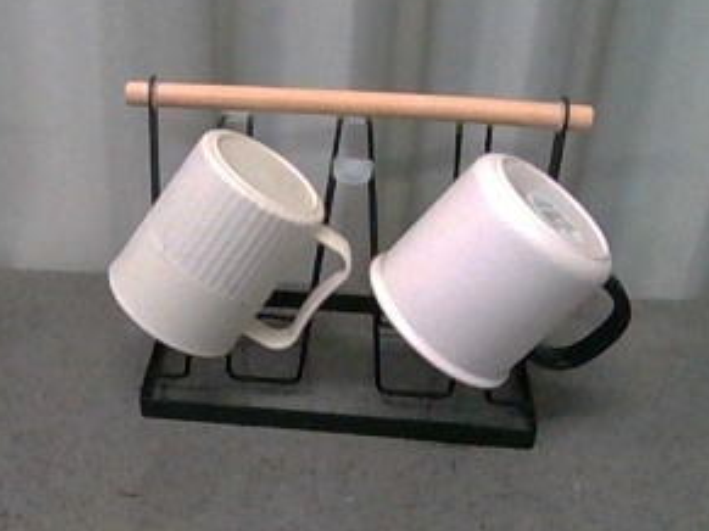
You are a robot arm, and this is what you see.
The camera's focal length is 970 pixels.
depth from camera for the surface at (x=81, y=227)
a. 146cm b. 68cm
b. 68cm

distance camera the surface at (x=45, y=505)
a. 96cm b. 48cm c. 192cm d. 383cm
b. 48cm

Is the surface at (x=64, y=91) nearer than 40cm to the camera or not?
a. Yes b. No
b. No

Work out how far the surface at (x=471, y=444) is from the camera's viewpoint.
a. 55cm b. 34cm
a. 55cm

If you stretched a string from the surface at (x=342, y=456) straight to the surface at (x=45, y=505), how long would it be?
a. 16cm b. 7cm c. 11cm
a. 16cm

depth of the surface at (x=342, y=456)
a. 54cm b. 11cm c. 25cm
a. 54cm

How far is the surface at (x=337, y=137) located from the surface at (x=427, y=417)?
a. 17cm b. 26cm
a. 17cm

